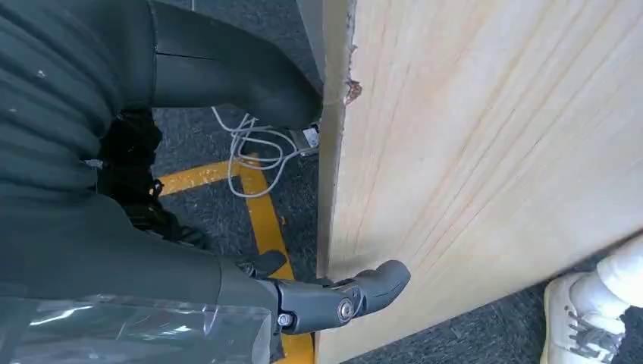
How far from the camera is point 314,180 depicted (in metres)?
0.492

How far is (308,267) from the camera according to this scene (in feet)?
1.470

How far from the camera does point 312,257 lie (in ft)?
1.484

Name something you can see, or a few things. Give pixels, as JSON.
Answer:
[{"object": "table", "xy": [485, 152]}]

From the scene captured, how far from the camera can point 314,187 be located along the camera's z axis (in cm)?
48.9
